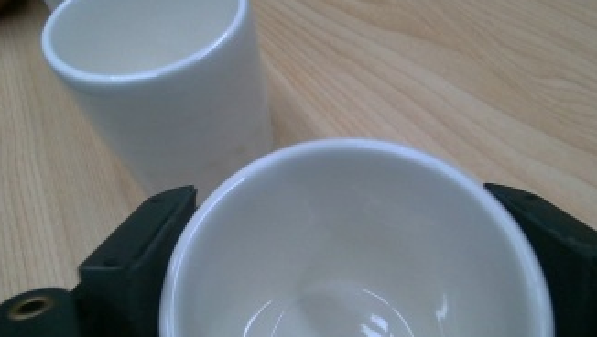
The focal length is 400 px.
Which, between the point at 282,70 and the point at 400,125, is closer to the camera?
the point at 400,125

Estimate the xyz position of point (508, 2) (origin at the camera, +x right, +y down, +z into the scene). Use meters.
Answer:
(0.120, -0.094, 0.227)

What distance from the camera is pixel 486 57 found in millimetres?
200

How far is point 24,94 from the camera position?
0.211 m

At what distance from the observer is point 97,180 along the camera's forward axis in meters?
0.172

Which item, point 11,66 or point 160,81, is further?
point 11,66

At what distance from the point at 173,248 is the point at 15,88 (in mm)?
195

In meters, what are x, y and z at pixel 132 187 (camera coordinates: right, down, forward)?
(-0.070, 0.008, 0.168)

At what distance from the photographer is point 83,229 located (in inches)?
6.17

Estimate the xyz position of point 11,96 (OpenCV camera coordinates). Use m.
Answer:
(-0.151, -0.038, 0.211)

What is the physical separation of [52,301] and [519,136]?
17.4 cm

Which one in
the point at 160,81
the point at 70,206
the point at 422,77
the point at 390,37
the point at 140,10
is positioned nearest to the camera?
the point at 160,81

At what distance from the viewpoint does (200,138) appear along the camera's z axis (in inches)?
4.92

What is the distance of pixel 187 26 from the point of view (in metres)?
0.146

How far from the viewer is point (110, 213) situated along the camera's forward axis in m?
0.160

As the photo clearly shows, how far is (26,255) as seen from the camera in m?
0.152

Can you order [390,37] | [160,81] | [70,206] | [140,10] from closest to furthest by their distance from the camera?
[160,81]
[140,10]
[70,206]
[390,37]

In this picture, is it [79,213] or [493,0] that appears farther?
[493,0]

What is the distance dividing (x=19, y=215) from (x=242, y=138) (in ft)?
0.341

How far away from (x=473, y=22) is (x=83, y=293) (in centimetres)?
22.5

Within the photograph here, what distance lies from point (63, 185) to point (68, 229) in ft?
0.079

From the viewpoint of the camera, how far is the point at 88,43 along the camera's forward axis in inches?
5.20

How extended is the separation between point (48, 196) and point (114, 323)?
5.03 inches
